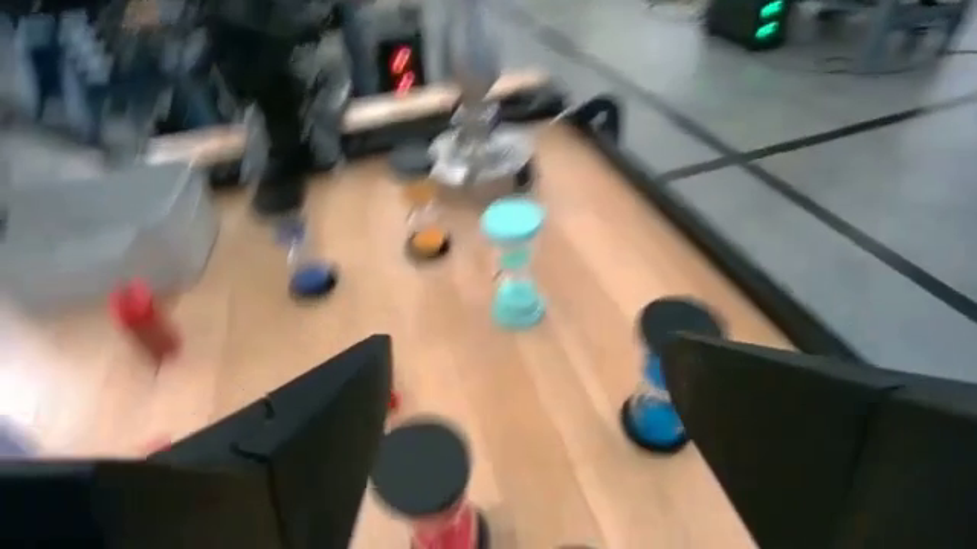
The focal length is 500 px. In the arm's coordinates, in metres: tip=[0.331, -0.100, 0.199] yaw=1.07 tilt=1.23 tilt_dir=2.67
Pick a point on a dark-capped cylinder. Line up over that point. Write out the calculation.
Dark-capped cylinder: pixel (420, 473)
Going straight down, the gripper lands: below the picture
Offset right in the picture ≈ -0.050 m
Offset up in the picture ≈ 0.038 m
Picture right, in the arm's axes = (cos(yaw), sin(yaw)) = (cos(1.07), sin(1.07)) = (0.480, 0.877)
Picture up, in the arm's axes = (-sin(yaw), cos(yaw)) = (-0.877, 0.480)
Move = offset right × picture right + offset up × picture up = -0.050 × (0.480, 0.877) + 0.038 × (-0.877, 0.480) = (-0.057, -0.026) m
New position = tip + move = (0.331, -0.100) + (-0.057, -0.026) = (0.274, -0.126) m
Length of the move = √((-0.057)² + (-0.026)²) = 0.063 m
Lined up already (within 0.02 m)? 0.063 ≥ 0.02, so no
